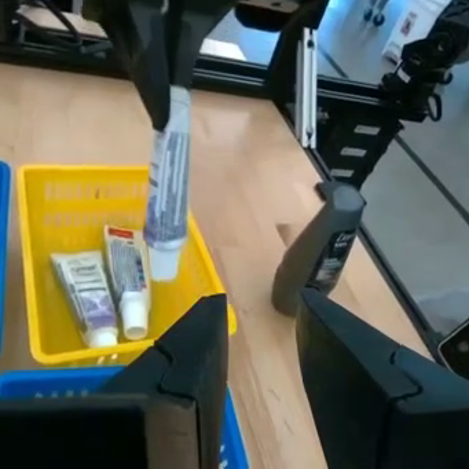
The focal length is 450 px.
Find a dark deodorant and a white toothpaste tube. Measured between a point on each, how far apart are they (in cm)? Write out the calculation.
Dark deodorant: at (314, 260), depth: about 31.0 cm
White toothpaste tube: at (79, 267), depth: about 31.4 cm
Difference across the image: about 16.5 cm
Depth difference = 31.4 - 31.0 = 0.4 cm
Distance = sqrt(difference across the image^2 + depth difference^2) = sqrt(16.5^2 + 0.4^2) = 16.5 cm
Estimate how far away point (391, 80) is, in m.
0.71
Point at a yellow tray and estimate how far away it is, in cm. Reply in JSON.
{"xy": [74, 198], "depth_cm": 33.2}
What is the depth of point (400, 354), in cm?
7.1
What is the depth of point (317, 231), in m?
0.30
